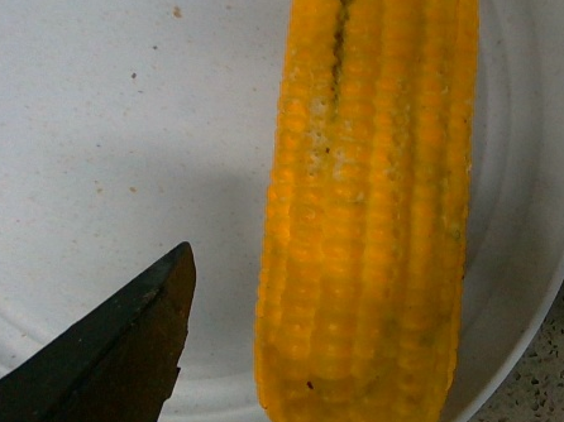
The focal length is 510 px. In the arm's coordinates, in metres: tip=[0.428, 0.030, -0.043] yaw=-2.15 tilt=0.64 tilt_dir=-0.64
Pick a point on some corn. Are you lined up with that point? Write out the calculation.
Corn: pixel (357, 322)
Spot straight below the gripper: (389, 254)
Error right in the image: about -0.007 m
Error up in the image: about -0.014 m
Image right, in the arm's axes = (cos(yaw), sin(yaw)) = (cos(-2.15), sin(-2.15)) = (-0.547, -0.837)
Image up, in the arm's axes = (-sin(yaw), cos(yaw)) = (0.837, -0.547)
Move = error right * image right + error up * image up = -0.007 * (-0.547, -0.837) + (-0.014) * (0.837, -0.547) = (-0.008, 0.014) m
New position = tip + move = (0.428, 0.030) + (-0.008, 0.014) = (0.420, 0.044) m
Length of the move = sqrt((-0.008)^2 + 0.014^2) = 0.016 m
Lined up (within 0.02 m)? 0.016 < 0.02, so yes
